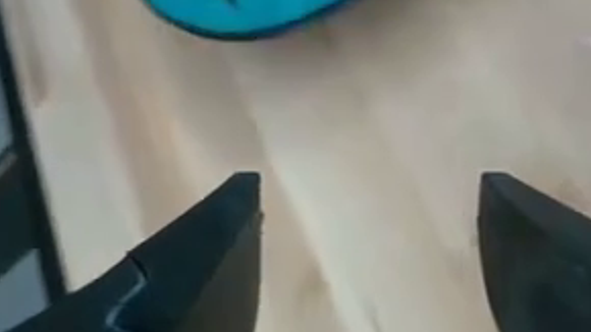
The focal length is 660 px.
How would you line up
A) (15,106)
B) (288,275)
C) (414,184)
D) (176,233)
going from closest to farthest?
(176,233)
(414,184)
(288,275)
(15,106)

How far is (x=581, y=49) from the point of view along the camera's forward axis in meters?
0.172

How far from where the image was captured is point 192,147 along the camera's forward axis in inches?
10.88

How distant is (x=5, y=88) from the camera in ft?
1.285

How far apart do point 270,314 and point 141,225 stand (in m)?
0.083

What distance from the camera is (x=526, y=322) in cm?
8.9

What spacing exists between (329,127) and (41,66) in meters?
0.206

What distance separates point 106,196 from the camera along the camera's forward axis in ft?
1.029

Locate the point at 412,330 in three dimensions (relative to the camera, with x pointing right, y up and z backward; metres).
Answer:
(0.036, -0.049, -0.205)

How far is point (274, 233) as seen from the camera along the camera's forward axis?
244 mm

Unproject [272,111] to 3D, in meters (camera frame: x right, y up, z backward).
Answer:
(-0.009, 0.021, -0.248)

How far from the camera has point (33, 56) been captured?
14.66 inches

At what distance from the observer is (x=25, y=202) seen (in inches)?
14.38

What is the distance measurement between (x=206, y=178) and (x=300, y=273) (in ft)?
0.198

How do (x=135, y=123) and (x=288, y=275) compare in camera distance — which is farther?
(x=135, y=123)

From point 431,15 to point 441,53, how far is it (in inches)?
0.53

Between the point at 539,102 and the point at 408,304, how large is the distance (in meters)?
0.073

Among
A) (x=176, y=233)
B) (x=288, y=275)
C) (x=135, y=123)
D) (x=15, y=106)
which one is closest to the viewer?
(x=176, y=233)

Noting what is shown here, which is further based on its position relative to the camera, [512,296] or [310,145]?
[310,145]

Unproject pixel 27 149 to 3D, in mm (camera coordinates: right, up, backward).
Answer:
(-145, 10, -369)

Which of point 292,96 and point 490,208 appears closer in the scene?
point 490,208

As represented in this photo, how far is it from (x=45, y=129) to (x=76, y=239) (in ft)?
0.220

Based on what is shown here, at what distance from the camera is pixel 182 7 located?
0.826 ft
